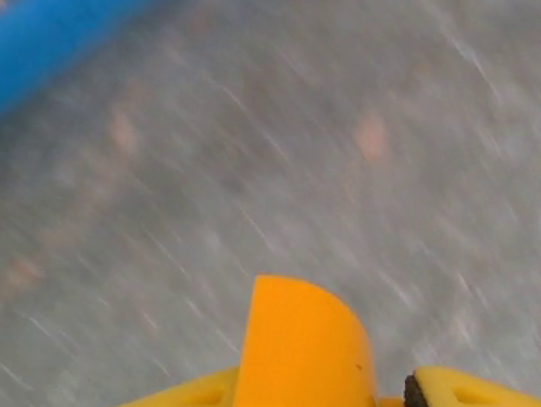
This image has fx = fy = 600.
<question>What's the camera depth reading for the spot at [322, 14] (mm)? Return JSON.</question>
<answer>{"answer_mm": 276}</answer>
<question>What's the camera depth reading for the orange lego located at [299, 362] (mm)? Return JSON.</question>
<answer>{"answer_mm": 76}</answer>
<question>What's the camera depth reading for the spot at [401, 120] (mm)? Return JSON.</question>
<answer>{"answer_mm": 264}</answer>
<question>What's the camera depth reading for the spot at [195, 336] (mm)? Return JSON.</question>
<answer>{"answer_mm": 258}</answer>
